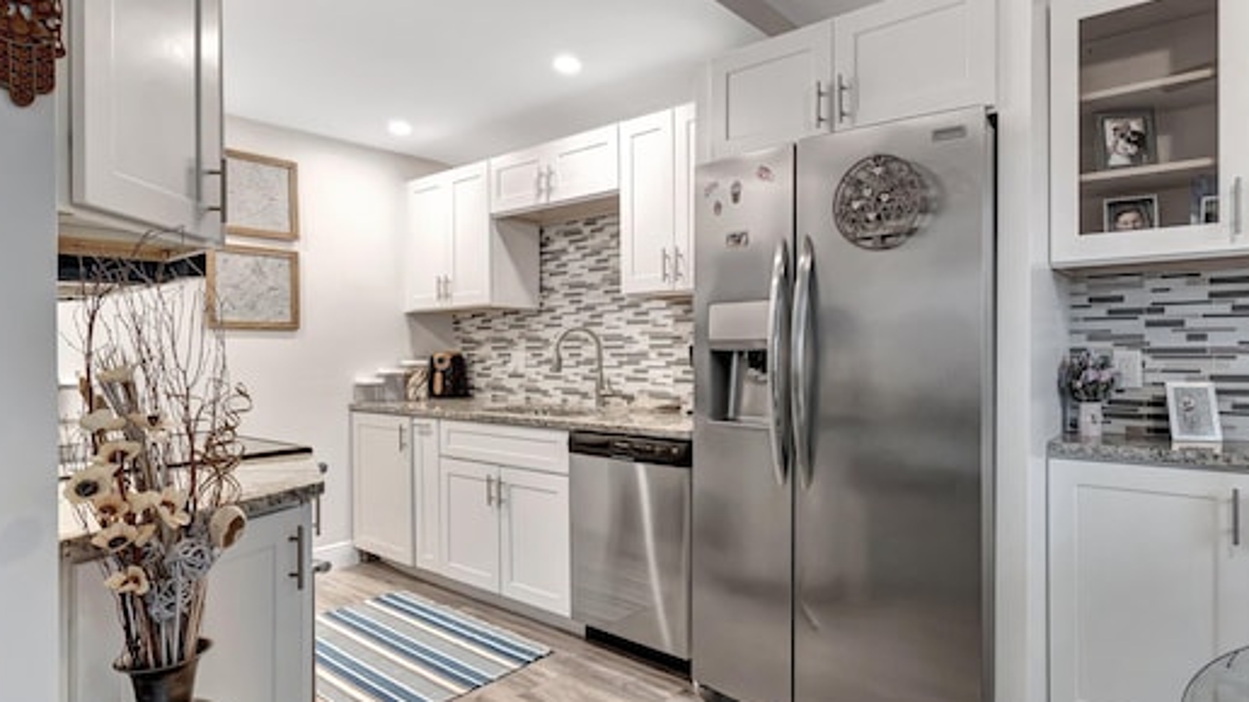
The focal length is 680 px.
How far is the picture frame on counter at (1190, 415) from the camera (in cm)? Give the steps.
Endpoints: (1194, 381), (1194, 447)
Actual size ~ 20.0 cm
Size in the image = 447 - 381 = 66 px
Distance = focal length * actual size / size in the image = 680 * 20.0 / 66 = 206.1 cm
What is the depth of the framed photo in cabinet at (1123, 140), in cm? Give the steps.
Endpoints: (1127, 110), (1127, 168)
Actual size ~ 17.3 cm
Size in the image = 168 - 110 = 58 px
Distance = focal length * actual size / size in the image = 680 * 17.3 / 58 = 202.8 cm
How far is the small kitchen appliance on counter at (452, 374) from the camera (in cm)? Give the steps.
Endpoints: (449, 350), (449, 399)
Actual size ~ 30.2 cm
Size in the image = 399 - 350 = 49 px
Distance = focal length * actual size / size in the image = 680 * 30.2 / 49 = 419.1 cm
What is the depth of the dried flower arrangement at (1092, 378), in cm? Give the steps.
Endpoints: (1058, 375), (1119, 375)
Actual size ~ 19.4 cm
Size in the image = 1119 - 1058 = 61 px
Distance = focal length * actual size / size in the image = 680 * 19.4 / 61 = 216.3 cm
